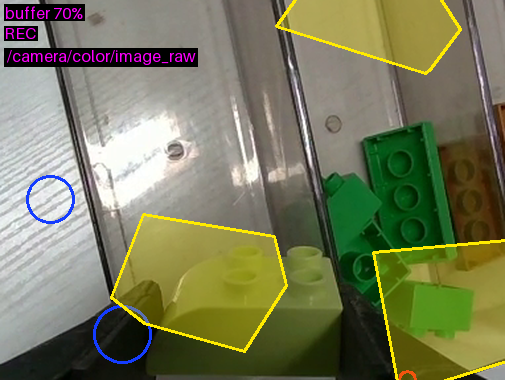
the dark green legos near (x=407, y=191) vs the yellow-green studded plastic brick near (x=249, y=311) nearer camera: yellow-green studded plastic brick
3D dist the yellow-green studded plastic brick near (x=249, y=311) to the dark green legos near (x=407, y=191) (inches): 6
